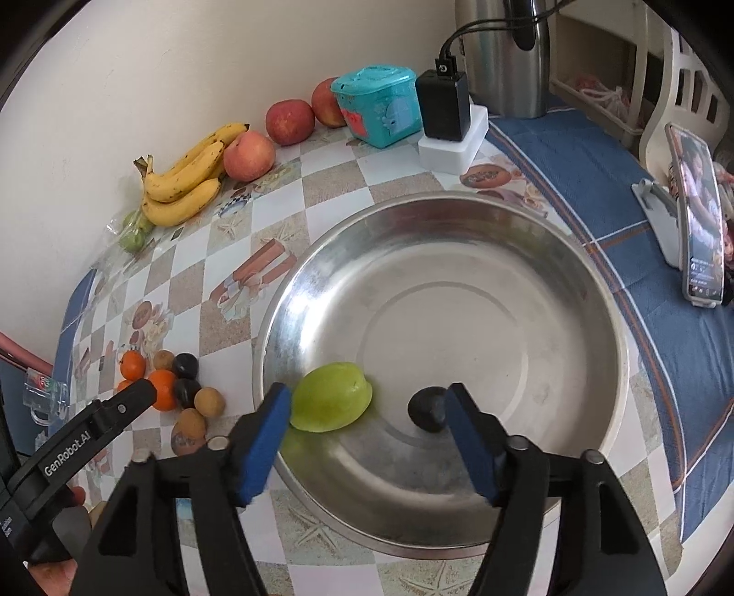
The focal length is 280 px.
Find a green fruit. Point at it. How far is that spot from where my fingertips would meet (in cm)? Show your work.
Where the fingertips would meet: pixel (367, 392), depth: about 12.9 cm
Green fruit: pixel (332, 396), depth: about 15.4 cm
Forward = object depth - fingertip depth = 15.4 - 12.9 = 2.5 cm
Right of the fingertips: about -2.0 cm
Down from the fingertips: about 0.9 cm
Distance = sqrt(forward^2 + right^2 + down^2) = sqrt(2.5^2 + (-2.0)^2 + 0.9^2) = 3.3 cm
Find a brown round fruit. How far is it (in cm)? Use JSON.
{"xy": [210, 402], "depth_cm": 19.2}
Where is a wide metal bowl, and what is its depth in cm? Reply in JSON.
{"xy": [436, 288], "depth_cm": 20.0}
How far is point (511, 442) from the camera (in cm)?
7.1
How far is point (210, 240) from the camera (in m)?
0.305
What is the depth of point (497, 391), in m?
0.160
